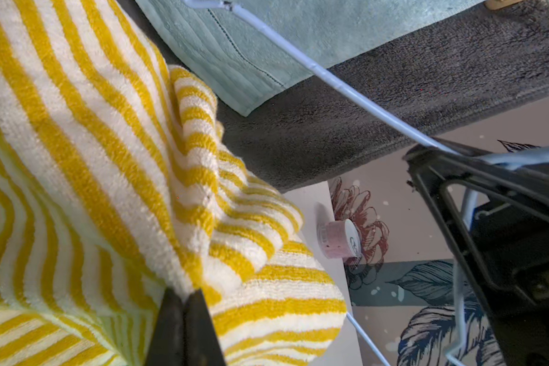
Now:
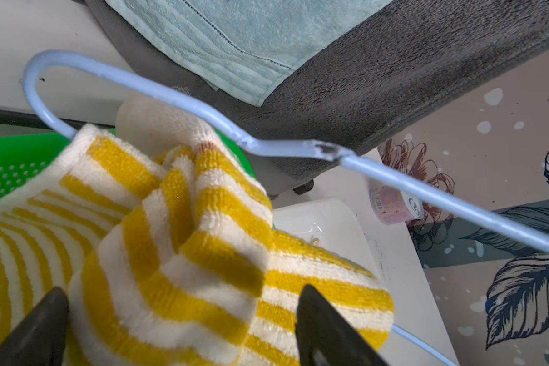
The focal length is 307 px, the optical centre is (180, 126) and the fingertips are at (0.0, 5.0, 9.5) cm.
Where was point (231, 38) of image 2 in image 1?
[237, 44]
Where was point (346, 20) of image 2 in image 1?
[343, 50]
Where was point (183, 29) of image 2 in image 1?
[193, 26]
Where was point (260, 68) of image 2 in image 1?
[255, 79]
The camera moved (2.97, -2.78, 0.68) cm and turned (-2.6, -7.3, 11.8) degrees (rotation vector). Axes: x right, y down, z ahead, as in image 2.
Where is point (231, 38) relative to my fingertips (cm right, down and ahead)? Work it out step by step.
Match in image 1: (237, 44)
Lens distortion: small
With the camera's turn undone = (237, 44) rotated by (2.6, 7.3, -11.8) degrees = (259, 12)
Disparity in x = 259 − 231 = 28 px
Pixels from centre = 259 − 180 = 79 px
Depth = (focal length × move right − pixels from centre × move ahead) ÷ disparity = (307 × 2.97 − 79 × 0.68) ÷ 28 = (911.79 − 53.72) ÷ 28 = 858.07 ÷ 28 = 30.6 cm
Right of the camera ≈ 5.0 cm
Down from the camera ≈ -8.2 cm
Offset = (right, down, depth) − fingertips = (5.0, -8.2, 30.6) − (0.0, 5.0, 9.5) = (5.0, -13.2, 21.1) cm
Between the fingers? no
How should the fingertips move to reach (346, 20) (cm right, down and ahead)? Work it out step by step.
Match in image 1: (343, 50)
Lens distortion: small
With the camera's turn undone = (343, 50) rotated by (2.6, 7.3, -11.8) degrees = (377, -11)
Disparity in x = 377 − 346 = 31 px
Pixels from centre = 377 − 180 = 197 px
Depth = (focal length × move right − pixels from centre × move ahead) ÷ disparity = (307 × 2.97 − 197 × 0.68) ÷ 31 = (911.79 − 133.96) ÷ 31 = 777.83 ÷ 31 = 25.1 cm
Right of the camera ≈ 13.5 cm
Down from the camera ≈ -8.1 cm
Offset = (right, down, depth) − fingertips = (13.5, -8.1, 25.1) − (0.0, 5.0, 9.5) = (13.5, -13.1, 15.6) cm
Between the fingers? no
